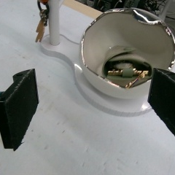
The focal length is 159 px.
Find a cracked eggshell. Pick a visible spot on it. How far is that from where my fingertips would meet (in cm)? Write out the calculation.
Where the fingertips would meet: at (93, 96), depth ≈ 11.2 cm
Cracked eggshell: at (97, 51), depth ≈ 26.9 cm
Ahead = object depth - fingertip depth = 26.9 - 11.2 = 15.7 cm
Right of the fingertips ≈ 2.1 cm
Down from the fingertips ≈ -6.7 cm
Straight-line distance = √(ahead² + right² + down²) = √(15.7² + 2.1² + (-6.7)²) = 17.2 cm
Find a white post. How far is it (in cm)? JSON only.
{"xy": [53, 22], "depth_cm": 28.2}
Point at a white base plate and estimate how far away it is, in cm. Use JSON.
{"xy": [115, 107], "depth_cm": 24.4}
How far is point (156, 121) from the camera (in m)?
0.253
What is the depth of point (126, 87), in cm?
19.6
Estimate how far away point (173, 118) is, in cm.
8.3
